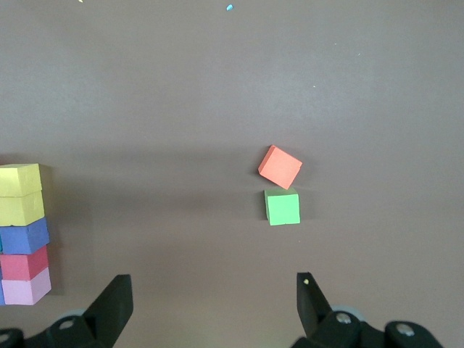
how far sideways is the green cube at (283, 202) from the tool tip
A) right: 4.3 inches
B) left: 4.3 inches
A
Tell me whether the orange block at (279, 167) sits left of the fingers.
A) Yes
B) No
B
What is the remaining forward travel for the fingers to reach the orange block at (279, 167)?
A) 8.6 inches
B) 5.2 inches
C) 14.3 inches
C
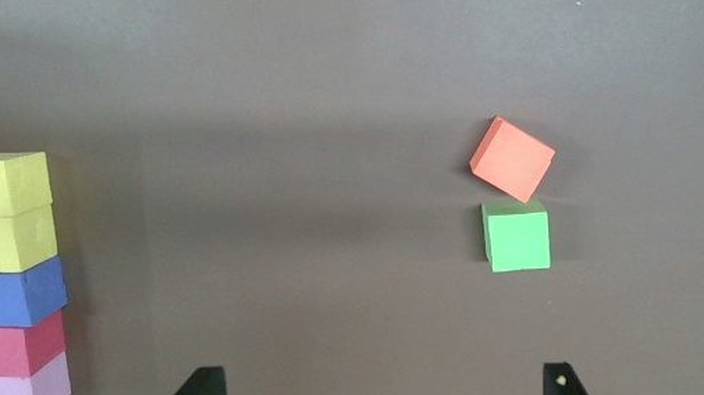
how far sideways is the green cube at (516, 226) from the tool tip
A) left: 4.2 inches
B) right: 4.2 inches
B
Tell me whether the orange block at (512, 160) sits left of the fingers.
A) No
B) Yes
A
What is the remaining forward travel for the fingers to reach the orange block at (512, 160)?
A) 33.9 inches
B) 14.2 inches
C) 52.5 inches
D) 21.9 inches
B
